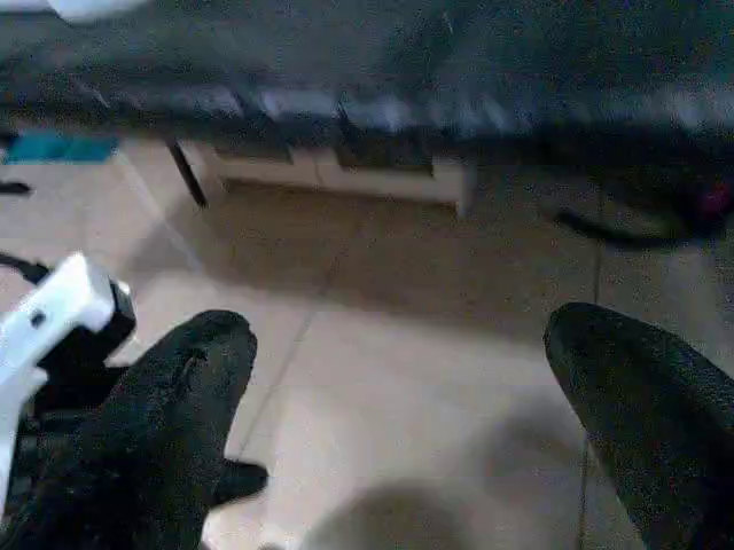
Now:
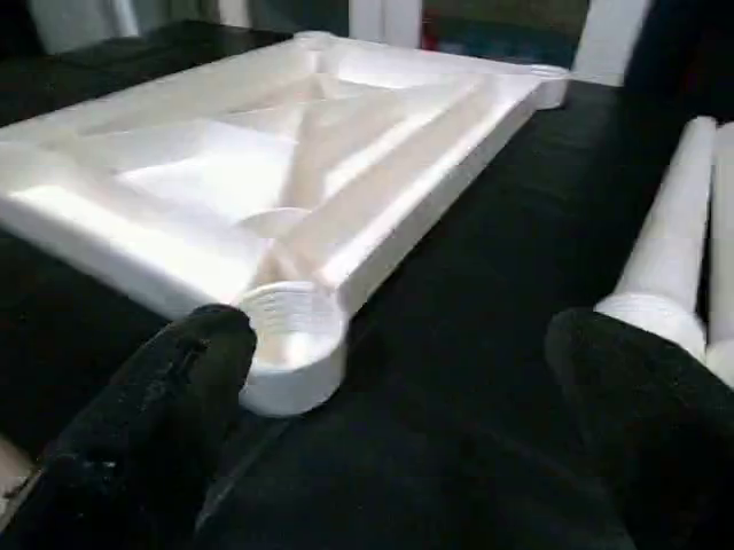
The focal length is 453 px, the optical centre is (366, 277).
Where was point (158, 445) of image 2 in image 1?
on the gripper
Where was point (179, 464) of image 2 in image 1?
on the gripper
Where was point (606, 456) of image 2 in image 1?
on the gripper
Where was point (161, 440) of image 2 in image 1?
on the gripper
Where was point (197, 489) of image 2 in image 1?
on the gripper
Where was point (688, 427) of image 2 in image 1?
on the gripper
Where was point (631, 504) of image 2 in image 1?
on the gripper
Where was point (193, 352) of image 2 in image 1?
on the gripper
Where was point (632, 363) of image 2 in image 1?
on the gripper
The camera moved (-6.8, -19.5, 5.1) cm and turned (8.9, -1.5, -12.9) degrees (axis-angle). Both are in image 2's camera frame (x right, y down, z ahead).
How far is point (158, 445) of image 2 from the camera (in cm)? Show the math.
Match in image 1: it moves with the camera, so can't triangulate
Depth ≈ 6.4 cm
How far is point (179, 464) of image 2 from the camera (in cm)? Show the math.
Match in image 1: it moves with the camera, so can't triangulate
Depth ≈ 6.9 cm
